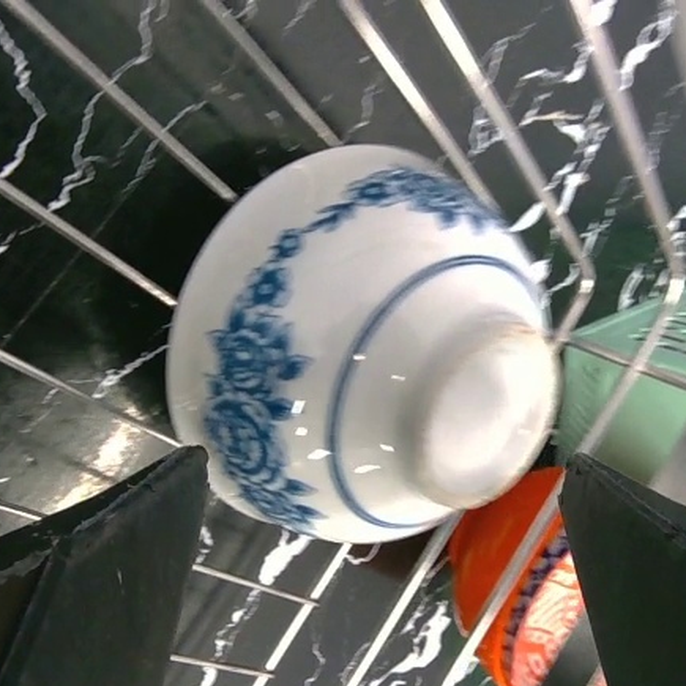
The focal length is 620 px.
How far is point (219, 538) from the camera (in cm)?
21.7
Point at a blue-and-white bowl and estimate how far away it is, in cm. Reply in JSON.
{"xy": [365, 369], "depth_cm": 13.7}
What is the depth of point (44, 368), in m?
0.162
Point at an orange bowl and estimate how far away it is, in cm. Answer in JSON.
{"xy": [486, 536], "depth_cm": 27.2}
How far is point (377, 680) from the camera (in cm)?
30.6
